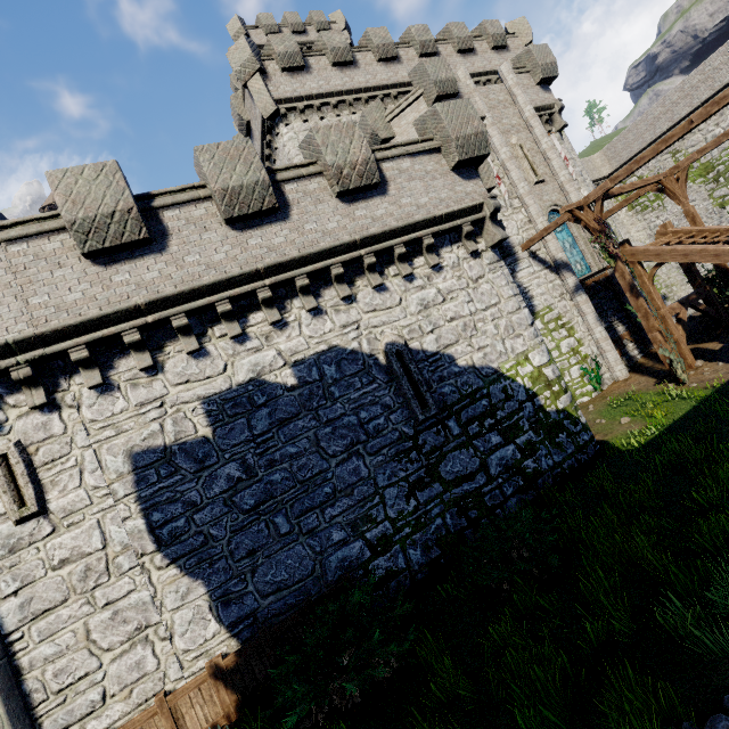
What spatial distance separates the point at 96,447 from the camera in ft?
24.7

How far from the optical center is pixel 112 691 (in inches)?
267

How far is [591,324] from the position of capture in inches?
675

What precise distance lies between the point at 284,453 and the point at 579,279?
16736 millimetres

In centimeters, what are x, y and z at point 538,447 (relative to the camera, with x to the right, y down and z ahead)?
(504, 240, 1059)

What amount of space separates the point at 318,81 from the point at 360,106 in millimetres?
2574

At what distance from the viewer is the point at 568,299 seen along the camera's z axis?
17641 millimetres

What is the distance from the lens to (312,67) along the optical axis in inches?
787

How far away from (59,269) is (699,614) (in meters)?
12.2

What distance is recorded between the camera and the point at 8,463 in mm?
7023

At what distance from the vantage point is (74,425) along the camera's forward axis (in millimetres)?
7488

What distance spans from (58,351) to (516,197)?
19180 mm

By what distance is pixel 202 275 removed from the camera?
8406 mm

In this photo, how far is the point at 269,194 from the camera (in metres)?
8.91

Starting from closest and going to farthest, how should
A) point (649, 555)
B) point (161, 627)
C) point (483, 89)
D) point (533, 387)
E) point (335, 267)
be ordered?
point (649, 555)
point (161, 627)
point (335, 267)
point (533, 387)
point (483, 89)

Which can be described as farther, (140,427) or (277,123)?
(277,123)

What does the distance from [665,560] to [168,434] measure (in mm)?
9519

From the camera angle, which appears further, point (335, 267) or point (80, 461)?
point (335, 267)

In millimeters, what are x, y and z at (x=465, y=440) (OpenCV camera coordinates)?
(2757, 2072, 9969)

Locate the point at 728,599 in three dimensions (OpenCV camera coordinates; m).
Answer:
(4.64, 3.00, 4.65)

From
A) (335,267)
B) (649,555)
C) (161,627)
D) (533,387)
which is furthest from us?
(533,387)

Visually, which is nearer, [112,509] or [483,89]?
[112,509]

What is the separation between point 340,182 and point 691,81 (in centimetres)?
3885
